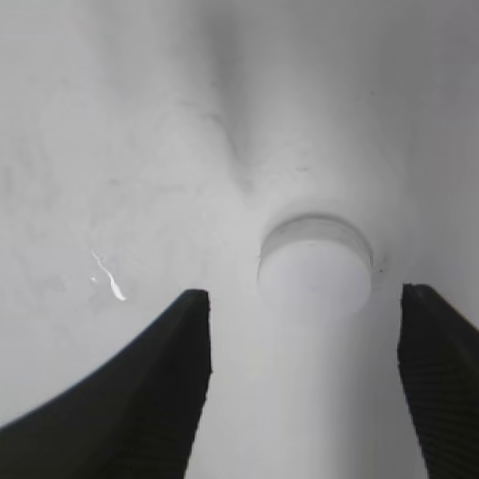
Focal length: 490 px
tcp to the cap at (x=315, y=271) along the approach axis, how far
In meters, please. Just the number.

0.040

